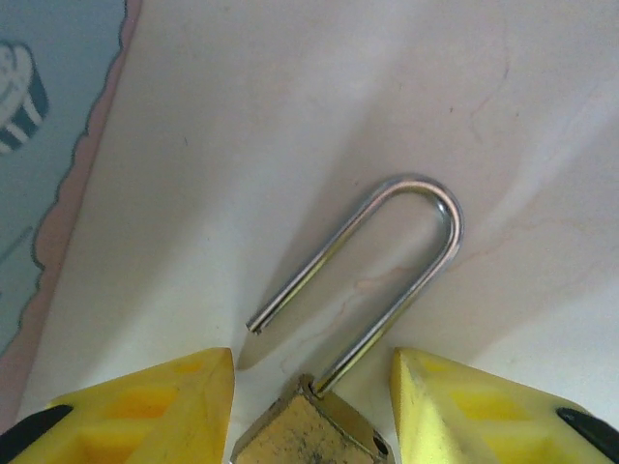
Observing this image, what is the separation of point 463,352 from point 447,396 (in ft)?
0.090

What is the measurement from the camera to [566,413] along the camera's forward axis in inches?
2.46

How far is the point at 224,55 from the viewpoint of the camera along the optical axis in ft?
0.266

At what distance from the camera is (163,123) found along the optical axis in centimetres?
8.4

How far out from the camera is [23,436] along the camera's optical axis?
57 mm

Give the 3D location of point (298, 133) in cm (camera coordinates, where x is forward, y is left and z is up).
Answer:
(8.4, 0.2, 2.1)

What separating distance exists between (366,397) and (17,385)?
88 millimetres

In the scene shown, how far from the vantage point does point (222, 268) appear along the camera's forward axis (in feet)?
0.297

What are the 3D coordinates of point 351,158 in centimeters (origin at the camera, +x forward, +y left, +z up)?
(8.4, -1.0, 1.6)

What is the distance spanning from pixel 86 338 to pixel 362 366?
0.070 meters

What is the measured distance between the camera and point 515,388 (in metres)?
0.071

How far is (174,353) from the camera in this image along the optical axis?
9.5 centimetres

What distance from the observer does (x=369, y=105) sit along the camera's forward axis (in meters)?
0.082

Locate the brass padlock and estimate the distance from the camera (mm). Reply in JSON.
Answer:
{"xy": [305, 436], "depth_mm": 85}

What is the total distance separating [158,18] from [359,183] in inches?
2.20
